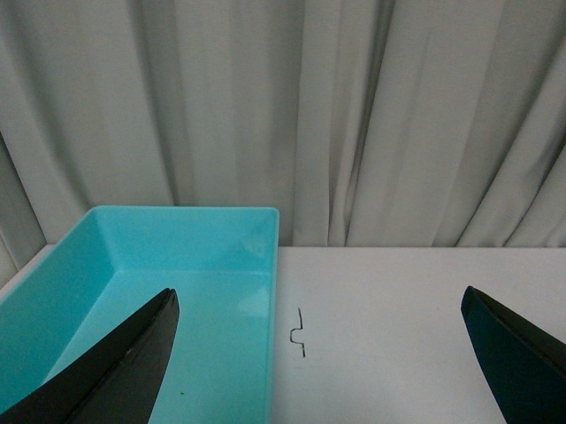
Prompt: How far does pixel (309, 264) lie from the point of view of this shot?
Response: 51.5 centimeters

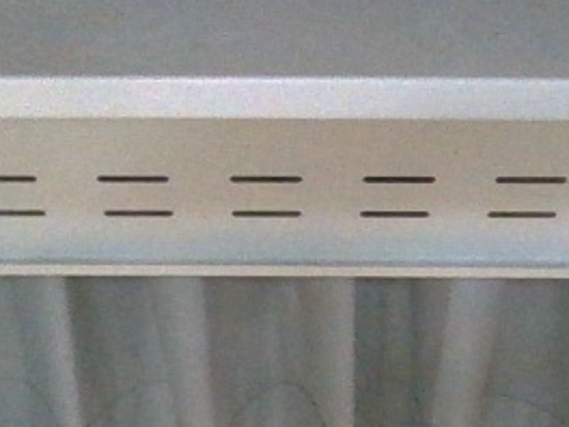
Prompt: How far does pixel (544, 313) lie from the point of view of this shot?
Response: 70.9 centimeters

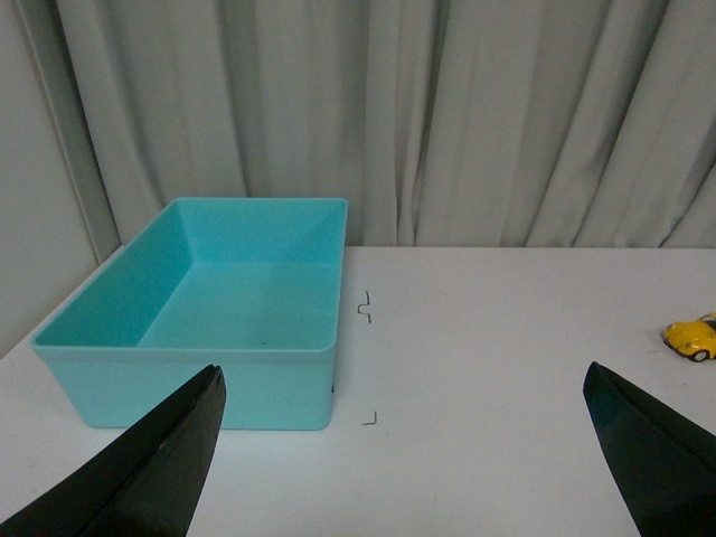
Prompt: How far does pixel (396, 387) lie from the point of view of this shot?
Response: 44.3 centimeters

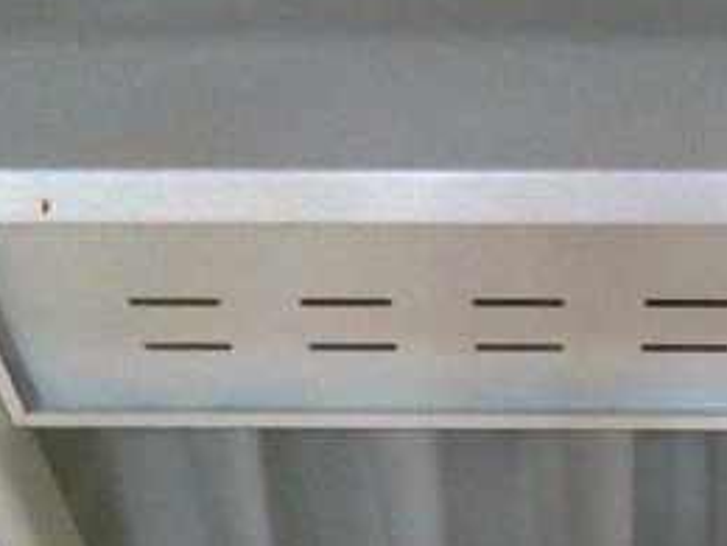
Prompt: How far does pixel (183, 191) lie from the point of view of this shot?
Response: 37.8 centimeters

